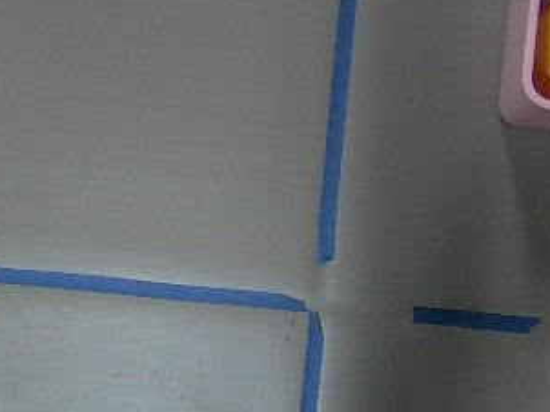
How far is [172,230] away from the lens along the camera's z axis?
515 millimetres

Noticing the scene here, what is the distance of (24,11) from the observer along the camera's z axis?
52.9 centimetres

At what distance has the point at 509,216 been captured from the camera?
50.4 cm

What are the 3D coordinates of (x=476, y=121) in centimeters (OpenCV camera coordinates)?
(11.8, -4.9, 50.9)

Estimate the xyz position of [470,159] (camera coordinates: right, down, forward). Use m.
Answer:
(0.115, -0.027, 0.508)

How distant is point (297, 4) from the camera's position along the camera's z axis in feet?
1.704

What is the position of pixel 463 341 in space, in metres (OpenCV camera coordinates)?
(0.112, 0.081, 0.501)

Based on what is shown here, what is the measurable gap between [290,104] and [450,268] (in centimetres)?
13.7

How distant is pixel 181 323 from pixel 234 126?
0.124m

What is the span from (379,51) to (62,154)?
0.659 feet

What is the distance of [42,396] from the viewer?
1.685 feet

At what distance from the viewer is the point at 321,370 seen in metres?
0.505

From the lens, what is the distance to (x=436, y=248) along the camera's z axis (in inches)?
19.91

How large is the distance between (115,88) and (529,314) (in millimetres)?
282

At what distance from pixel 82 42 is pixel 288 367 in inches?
9.21

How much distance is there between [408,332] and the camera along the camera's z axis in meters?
0.503

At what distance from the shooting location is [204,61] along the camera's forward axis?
1.708 ft

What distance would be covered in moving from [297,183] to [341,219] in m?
0.034
